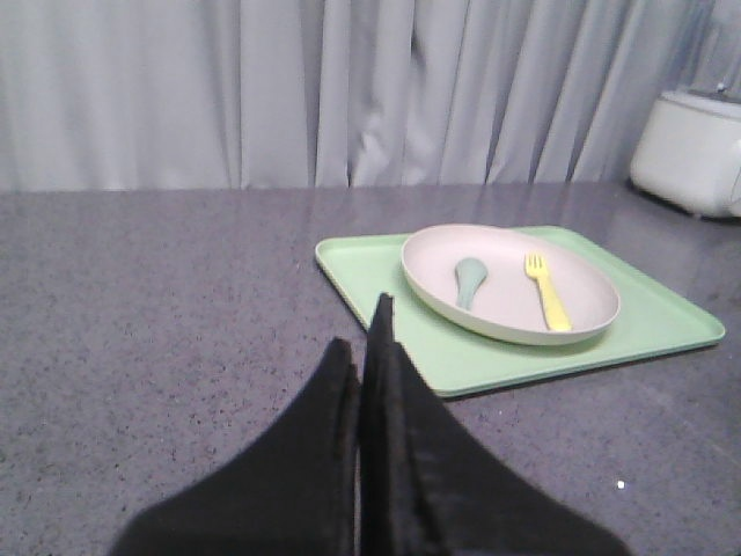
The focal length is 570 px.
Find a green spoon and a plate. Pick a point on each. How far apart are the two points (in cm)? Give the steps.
Green spoon: at (471, 272), depth ≈ 60.7 cm
Plate: at (505, 312), depth ≈ 56.7 cm
Gap in the image plane ≈ 4.6 cm
Depth gap = 60.7 - 56.7 = 4.0 cm
Distance = sqrt(gap in the image plane^2 + depth gap^2) = sqrt(4.6^2 + 4.0^2) = 6.1 cm
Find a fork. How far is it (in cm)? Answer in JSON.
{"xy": [536, 266], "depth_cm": 65.8}
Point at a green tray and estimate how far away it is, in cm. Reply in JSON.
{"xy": [459, 361], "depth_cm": 48.5}
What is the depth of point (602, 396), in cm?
47.4
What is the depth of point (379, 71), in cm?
80.2
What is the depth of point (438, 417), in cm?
8.7
